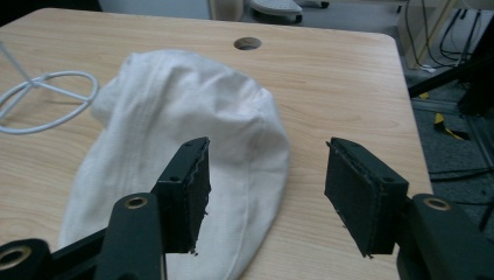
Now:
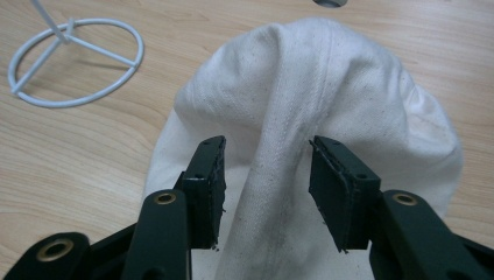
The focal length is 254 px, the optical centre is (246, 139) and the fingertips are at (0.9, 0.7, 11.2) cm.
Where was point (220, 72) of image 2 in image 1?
[112, 86]
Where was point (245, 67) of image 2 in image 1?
[121, 79]
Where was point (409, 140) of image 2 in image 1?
[218, 112]
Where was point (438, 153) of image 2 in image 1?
[241, 120]
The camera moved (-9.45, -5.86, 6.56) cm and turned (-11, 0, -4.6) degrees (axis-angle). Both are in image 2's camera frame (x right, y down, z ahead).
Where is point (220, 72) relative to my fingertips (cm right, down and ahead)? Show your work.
Same point in image 1: (112, 86)
Lens distortion: small
Corrected for the turn = (112, 86) rotated by (11, 0, 4.6) degrees = (110, 21)
Shift in x = 110 - 220 = -110 px
Pixels from centre = 110 - 246 = -136 px
Depth = (focal length * move right - pixels from centre * move ahead) / shift = (254 * (-9.45) - (-136) * 6.56) / (-110) = (-2400.3 - (-892.16)) / (-110) = -1508.14 / (-110) = 13.7 cm
Right of the camera = (x - centre x) * depth / focal length = (220 - 246) * 13.7 / 254 = -1.4 cm
Down from the camera = (y - centre y) * depth / focal length = (72 - 139) * 13.7 / 254 = -3.6 cm
From the fingertips = (right, down, depth) - fingertips = (-1.4, -3.6, 13.7) - (0.9, 0.7, 11.2) = (-2.3, -4.3, 2.5) cm
Is that point where the fingertips would close? no
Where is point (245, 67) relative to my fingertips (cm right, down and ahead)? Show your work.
Same point in image 1: (121, 79)
Lens distortion: small
Corrected for the turn = (121, 79) rotated by (11, 0, 4.6) degrees = (120, 13)
Shift in x = 120 - 245 = -125 px
Pixels from centre = 120 - 246 = -126 px
Depth = (focal length * move right - pixels from centre * move ahead) / shift = (254 * (-9.45) - (-126) * 6.56) / (-125) = (-2400.3 - (-826.56)) / (-125) = -1573.74 / (-125) = 12.6 cm
Right of the camera = (x - centre x) * depth / focal length = (245 - 246) * 12.6 / 254 = 0.0 cm
Down from the camera = (y - centre y) * depth / focal length = (67 - 139) * 12.6 / 254 = -3.6 cm
From the fingertips = (right, down, depth) - fingertips = (0.0, -3.6, 12.6) - (0.9, 0.7, 11.2) = (-0.9, -4.3, 1.4) cm
Is that point where the fingertips would close? no
